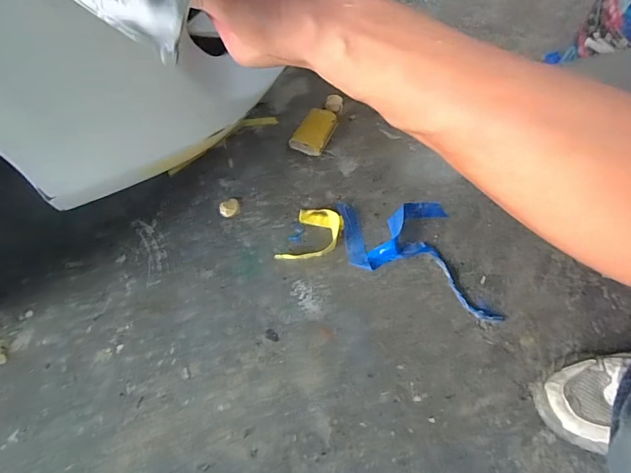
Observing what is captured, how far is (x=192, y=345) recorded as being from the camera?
20.07 inches

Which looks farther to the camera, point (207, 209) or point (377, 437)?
point (207, 209)

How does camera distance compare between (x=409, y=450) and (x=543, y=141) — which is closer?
(x=543, y=141)

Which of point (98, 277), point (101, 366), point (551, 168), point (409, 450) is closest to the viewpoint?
point (551, 168)

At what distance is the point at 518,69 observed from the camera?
0.199 m

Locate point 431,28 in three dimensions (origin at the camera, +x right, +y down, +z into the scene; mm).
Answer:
(63, -112, 208)

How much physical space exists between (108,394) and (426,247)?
46.9 centimetres

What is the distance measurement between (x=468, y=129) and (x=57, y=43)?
11.12 inches

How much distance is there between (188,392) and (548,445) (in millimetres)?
434

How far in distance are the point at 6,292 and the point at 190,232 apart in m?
0.267

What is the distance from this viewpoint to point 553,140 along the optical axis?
0.182m

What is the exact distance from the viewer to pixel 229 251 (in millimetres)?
569

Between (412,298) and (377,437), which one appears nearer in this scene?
(377,437)

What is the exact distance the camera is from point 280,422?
467 millimetres

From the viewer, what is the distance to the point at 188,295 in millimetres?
538

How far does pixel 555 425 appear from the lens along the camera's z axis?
441mm

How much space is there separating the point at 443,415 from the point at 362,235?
0.848 feet

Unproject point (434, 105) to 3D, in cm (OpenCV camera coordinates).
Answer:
(6.3, -7.0, 20.5)

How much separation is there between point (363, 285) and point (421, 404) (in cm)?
16.6

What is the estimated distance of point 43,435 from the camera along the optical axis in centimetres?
46.7

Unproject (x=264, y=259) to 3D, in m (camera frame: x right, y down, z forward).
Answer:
(-0.074, 0.034, 0.561)

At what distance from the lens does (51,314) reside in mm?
532

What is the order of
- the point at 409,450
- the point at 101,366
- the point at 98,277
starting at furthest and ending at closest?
the point at 98,277 > the point at 101,366 > the point at 409,450
